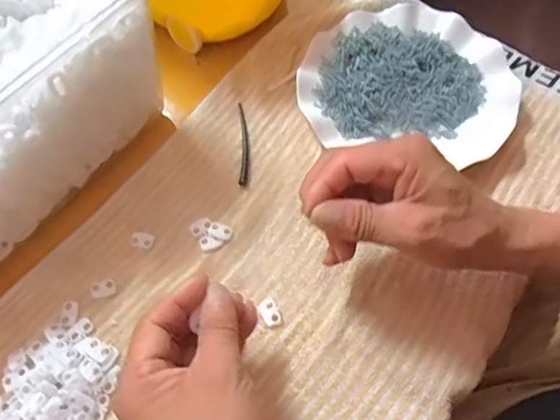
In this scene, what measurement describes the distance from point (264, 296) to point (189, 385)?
0.118 metres

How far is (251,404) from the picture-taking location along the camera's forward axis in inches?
9.65

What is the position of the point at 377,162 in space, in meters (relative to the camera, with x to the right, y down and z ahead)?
(0.057, -0.028, 0.283)

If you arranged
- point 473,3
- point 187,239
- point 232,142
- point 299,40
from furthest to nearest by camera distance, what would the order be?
point 473,3 → point 299,40 → point 232,142 → point 187,239

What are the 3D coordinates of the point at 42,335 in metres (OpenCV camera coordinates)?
(-0.172, 0.091, 0.353)

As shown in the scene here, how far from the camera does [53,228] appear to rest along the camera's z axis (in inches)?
16.13

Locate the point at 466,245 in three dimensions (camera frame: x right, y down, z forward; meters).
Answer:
(0.106, 0.020, 0.276)

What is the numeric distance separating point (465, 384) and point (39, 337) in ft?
0.985

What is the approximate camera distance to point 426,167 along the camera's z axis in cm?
27.7

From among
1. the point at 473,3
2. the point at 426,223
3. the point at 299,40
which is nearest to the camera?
the point at 426,223

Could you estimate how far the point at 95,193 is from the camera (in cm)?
42.5

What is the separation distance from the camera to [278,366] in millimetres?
337

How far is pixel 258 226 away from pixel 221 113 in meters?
0.119

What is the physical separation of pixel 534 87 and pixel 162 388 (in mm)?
397

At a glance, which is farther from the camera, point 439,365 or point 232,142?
point 232,142

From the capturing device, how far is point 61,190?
381mm

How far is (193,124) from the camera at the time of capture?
43.6cm

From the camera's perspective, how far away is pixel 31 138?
324 millimetres

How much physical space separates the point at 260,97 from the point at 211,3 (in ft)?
0.292

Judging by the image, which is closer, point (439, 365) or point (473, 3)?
point (439, 365)

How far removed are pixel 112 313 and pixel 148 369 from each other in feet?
0.373

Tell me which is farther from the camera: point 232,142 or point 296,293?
point 232,142

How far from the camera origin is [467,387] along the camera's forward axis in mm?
324
